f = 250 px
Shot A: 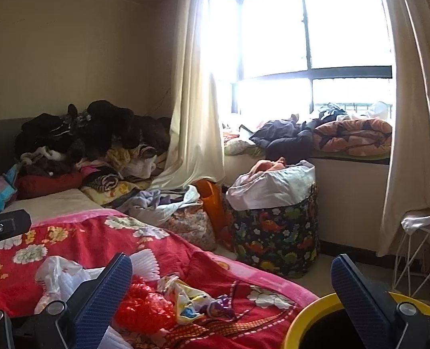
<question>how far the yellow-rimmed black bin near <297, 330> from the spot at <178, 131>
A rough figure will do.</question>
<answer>1.9 m</answer>
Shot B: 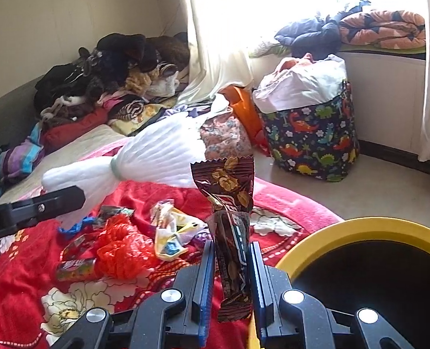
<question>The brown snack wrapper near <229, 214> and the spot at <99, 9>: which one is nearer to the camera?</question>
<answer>The brown snack wrapper near <229, 214></answer>
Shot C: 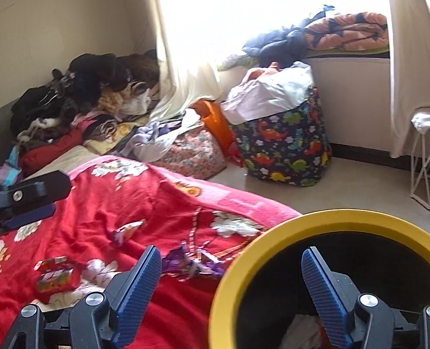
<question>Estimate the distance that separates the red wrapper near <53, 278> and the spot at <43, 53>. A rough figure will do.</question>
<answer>2.6 m</answer>
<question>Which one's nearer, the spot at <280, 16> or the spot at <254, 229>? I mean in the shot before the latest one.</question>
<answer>The spot at <254, 229></answer>
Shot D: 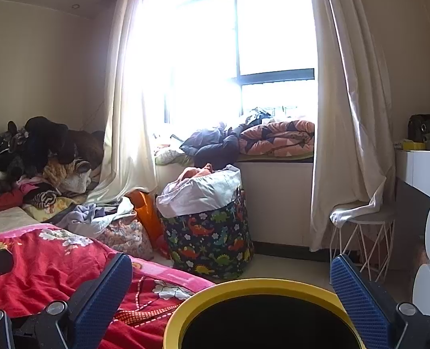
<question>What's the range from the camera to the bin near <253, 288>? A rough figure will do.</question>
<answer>0.4 m</answer>
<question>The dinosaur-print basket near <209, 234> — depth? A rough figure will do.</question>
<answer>1.3 m</answer>
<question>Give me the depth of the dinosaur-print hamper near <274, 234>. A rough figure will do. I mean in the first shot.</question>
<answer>1.2 m</answer>
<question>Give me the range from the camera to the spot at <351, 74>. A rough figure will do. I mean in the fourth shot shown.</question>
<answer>1.0 m</answer>
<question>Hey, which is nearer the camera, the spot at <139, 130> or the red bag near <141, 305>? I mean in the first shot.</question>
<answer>The red bag near <141, 305></answer>
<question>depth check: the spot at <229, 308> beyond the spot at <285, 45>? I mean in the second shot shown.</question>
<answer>Nope</answer>
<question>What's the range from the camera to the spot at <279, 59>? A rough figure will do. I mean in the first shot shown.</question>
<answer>2.4 m</answer>
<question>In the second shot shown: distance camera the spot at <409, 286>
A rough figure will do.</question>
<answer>0.2 m</answer>
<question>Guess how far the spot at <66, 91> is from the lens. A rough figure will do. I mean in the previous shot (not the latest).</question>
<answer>1.6 m</answer>
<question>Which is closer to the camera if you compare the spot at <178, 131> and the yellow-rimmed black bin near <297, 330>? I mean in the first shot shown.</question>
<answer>The yellow-rimmed black bin near <297, 330></answer>
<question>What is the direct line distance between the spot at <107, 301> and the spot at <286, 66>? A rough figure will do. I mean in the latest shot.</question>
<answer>2.4 m</answer>
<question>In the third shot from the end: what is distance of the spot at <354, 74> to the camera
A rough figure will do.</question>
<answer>1.2 m</answer>
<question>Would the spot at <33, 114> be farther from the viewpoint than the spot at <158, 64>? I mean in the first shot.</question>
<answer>Nope</answer>
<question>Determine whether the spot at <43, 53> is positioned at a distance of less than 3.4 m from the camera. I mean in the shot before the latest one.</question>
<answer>Yep</answer>
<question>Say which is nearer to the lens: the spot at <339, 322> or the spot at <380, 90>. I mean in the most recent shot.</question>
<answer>The spot at <339, 322></answer>
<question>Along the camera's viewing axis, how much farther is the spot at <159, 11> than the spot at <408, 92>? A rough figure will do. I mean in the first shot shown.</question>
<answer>1.7 m</answer>
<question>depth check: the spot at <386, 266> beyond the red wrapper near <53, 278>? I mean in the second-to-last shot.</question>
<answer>Nope</answer>
